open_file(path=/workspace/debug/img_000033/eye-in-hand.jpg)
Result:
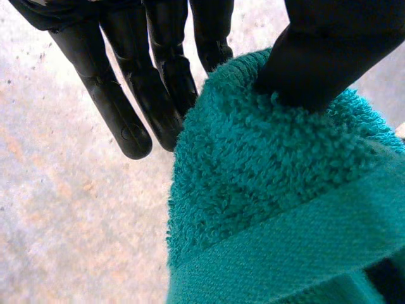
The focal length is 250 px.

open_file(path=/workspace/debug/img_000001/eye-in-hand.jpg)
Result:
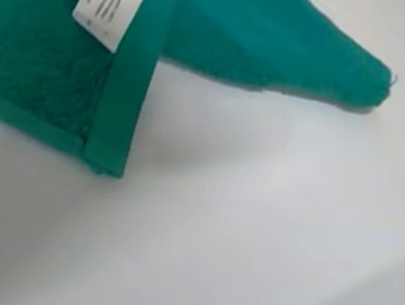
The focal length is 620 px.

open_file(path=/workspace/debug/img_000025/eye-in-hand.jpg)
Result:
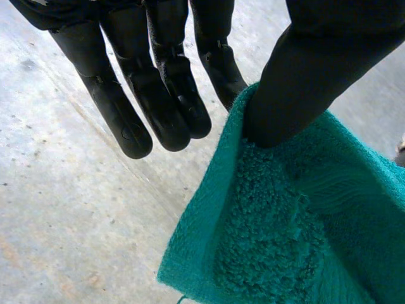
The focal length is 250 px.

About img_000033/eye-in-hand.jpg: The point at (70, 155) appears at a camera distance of 664 mm.
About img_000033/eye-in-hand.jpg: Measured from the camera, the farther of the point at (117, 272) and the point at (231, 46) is the point at (231, 46).
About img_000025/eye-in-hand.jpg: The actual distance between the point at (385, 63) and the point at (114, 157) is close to 1222 mm.
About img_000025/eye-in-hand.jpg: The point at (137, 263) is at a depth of 634 mm.
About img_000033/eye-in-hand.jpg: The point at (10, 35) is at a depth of 631 mm.
